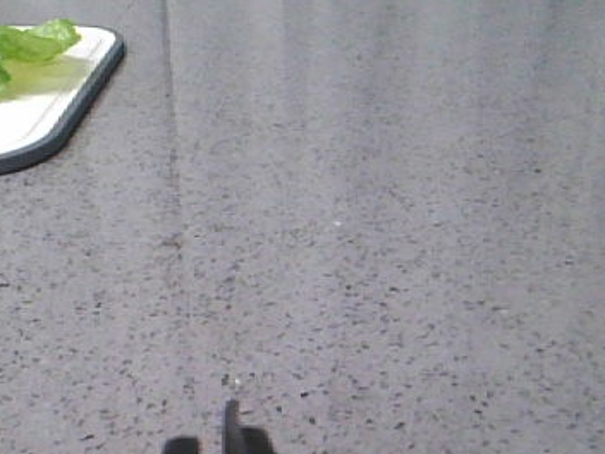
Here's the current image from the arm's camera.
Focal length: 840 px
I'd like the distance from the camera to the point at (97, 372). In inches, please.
9.7 inches
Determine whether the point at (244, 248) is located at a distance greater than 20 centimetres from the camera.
yes
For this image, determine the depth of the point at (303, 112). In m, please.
0.450 metres
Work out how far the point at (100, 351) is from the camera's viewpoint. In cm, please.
25.7 centimetres
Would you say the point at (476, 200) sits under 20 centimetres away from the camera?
no
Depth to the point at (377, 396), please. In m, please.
0.243 metres
